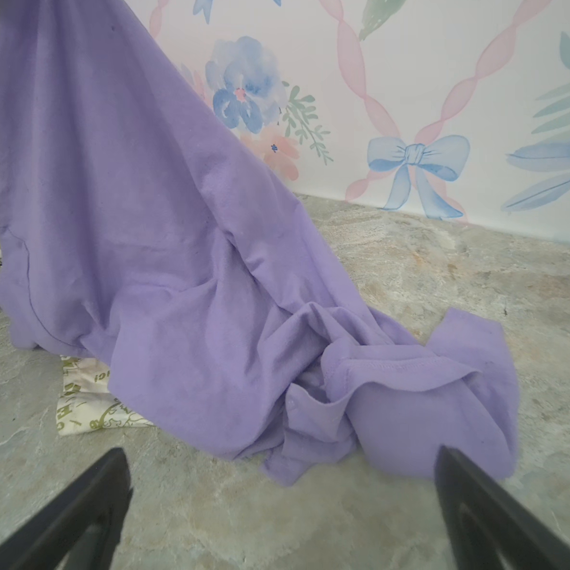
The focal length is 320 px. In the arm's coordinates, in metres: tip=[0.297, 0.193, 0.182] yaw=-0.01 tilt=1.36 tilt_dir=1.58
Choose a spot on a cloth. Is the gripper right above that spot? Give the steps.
Cloth: at (174, 272)
Where the gripper would land: below the picture
Offset right in the picture ≈ -0.106 m
Offset up in the picture ≈ 0.205 m
Picture right, in the arm's axes = (cos(yaw), sin(yaw)) = (cos(-0.01), sin(-0.01)) = (1.000, -0.010)
Picture up, in the arm's axes = (-sin(yaw), cos(yaw)) = (0.010, 1.000)
Move = offset right × picture right + offset up × picture up = -0.106 × (1.000, -0.010) + 0.205 × (0.010, 1.000) = (-0.104, 0.206) m
Target = tip + move = (0.297, 0.193) + (-0.104, 0.206) = (0.193, 0.399) m
Length of the move = √((-0.104)² + 0.206²) = 0.231 m
Lined up (within 0.02 m)? 0.231 ≥ 0.02, so no
